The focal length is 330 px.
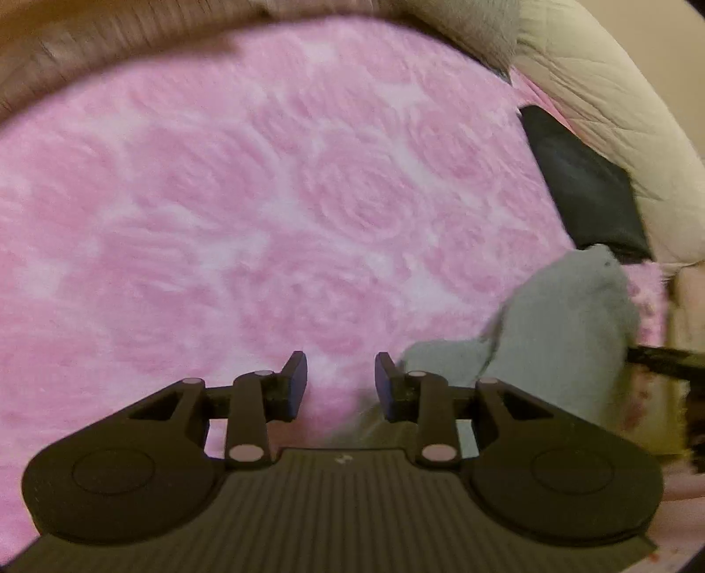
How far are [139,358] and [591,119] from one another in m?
0.904

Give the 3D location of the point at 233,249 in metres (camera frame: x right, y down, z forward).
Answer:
(-0.082, -0.032, 0.221)

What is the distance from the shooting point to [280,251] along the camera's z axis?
0.232 m

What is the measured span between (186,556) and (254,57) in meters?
0.427

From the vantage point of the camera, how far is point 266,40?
324mm

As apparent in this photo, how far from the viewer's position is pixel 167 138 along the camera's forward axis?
0.232 m

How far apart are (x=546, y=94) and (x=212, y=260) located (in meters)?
0.829

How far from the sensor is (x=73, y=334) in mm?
160

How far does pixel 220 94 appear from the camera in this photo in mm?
268

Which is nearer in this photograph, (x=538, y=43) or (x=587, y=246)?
(x=587, y=246)

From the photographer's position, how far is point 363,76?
35.1 centimetres

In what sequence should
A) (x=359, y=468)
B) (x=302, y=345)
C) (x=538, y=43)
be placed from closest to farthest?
(x=359, y=468)
(x=302, y=345)
(x=538, y=43)

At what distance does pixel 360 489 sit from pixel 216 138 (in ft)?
0.934

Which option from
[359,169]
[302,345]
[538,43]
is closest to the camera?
[302,345]

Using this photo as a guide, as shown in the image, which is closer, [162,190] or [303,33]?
[162,190]

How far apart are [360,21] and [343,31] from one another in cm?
7.8

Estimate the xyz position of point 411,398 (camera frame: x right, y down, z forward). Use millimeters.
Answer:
(19, 33, 101)

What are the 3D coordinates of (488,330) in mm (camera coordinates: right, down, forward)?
(119, 30, 270)

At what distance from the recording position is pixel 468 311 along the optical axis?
0.269 metres

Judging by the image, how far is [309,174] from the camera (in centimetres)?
26.6

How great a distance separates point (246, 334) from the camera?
204 mm

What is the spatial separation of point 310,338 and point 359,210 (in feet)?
0.383

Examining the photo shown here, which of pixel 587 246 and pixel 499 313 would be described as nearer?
pixel 499 313
